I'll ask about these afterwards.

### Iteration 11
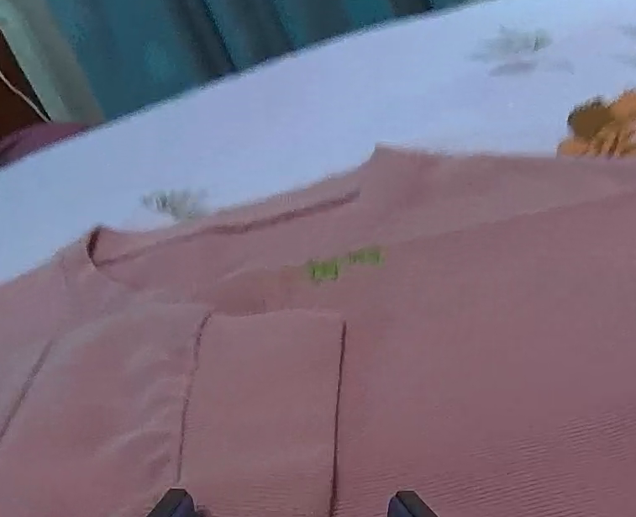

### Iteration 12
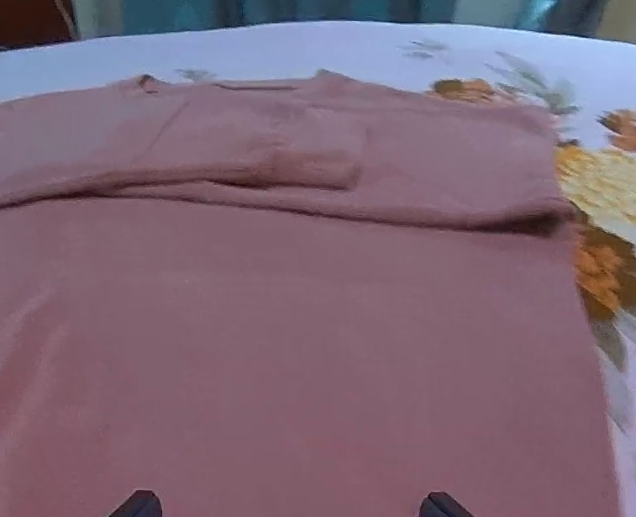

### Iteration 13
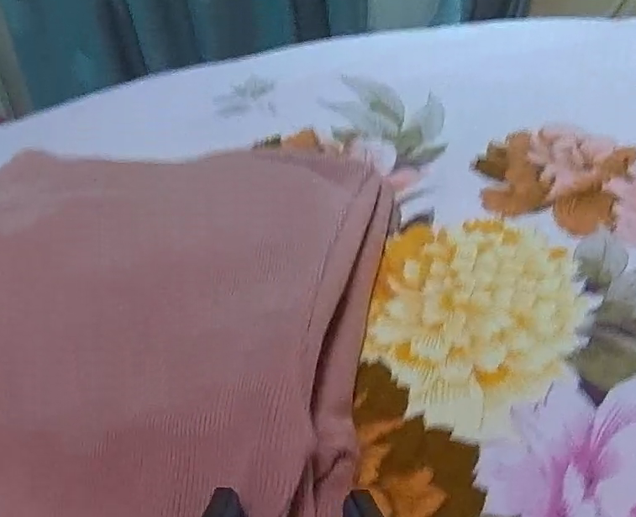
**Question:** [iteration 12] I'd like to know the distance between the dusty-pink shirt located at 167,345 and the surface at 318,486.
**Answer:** 98 millimetres.

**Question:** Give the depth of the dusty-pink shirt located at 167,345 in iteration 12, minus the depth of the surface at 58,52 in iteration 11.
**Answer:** -1061 millimetres.

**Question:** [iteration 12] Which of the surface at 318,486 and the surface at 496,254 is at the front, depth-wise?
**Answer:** The surface at 318,486.

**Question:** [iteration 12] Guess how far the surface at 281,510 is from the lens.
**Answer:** 196 millimetres.

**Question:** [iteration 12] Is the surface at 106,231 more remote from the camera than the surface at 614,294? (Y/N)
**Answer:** Y.

